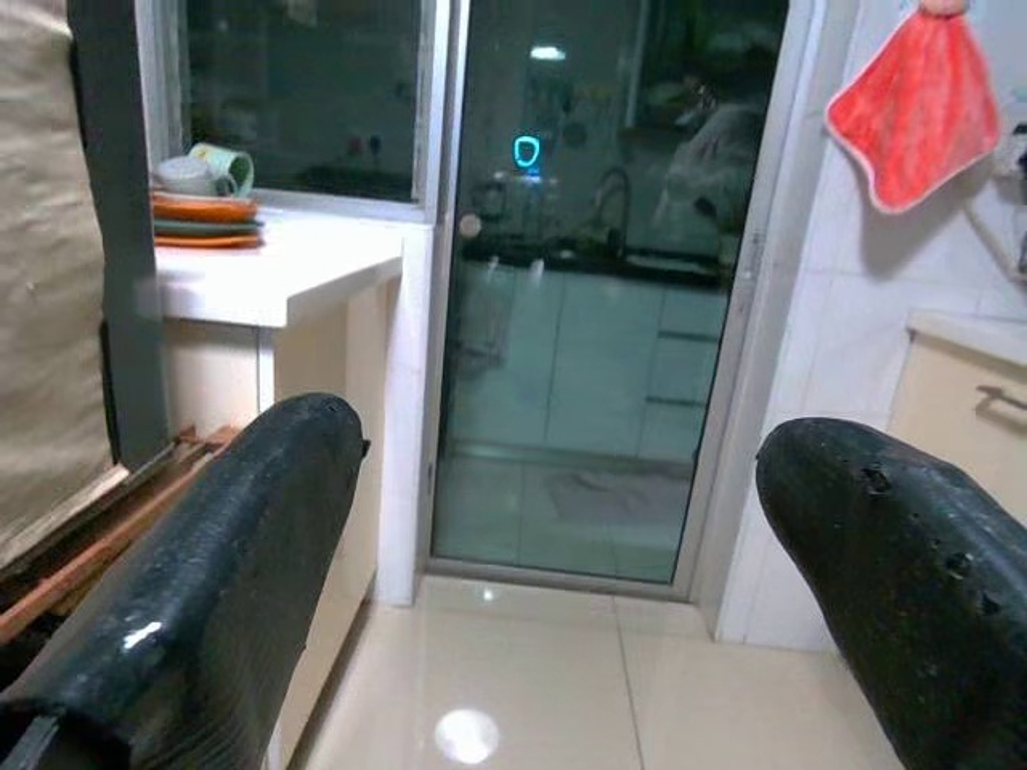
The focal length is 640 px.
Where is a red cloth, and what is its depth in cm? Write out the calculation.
Pixel: (925, 105)
Opposite edges: (881, 46), (966, 168)
Size in the image = √((966 − 881)² + (168 − 46)²) = 149 px
Real size ≈ 19.9 cm
Depth = focal length × real size ÷ size in the image = 640 × 19.9 ÷ 149 = 85.5 cm
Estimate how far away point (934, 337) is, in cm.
92.0
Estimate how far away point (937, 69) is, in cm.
83.5
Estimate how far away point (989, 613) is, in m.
0.061
